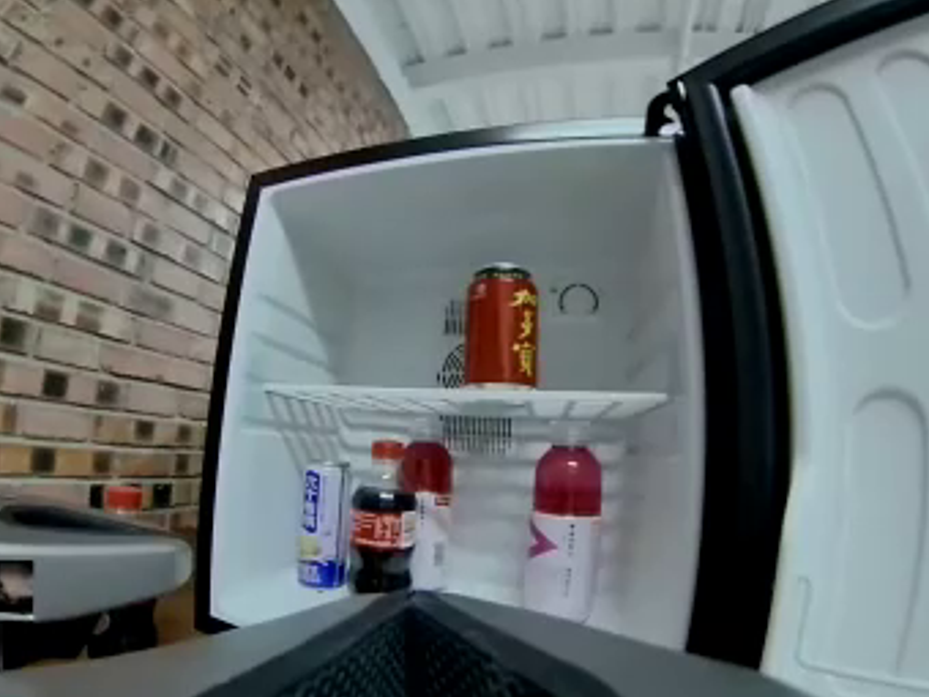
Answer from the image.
[INFO] the red can located at x=504, y=296 width (real): 0.062 meters.
[INFO] the red can located at x=504, y=296 measured length: 0.106 meters.
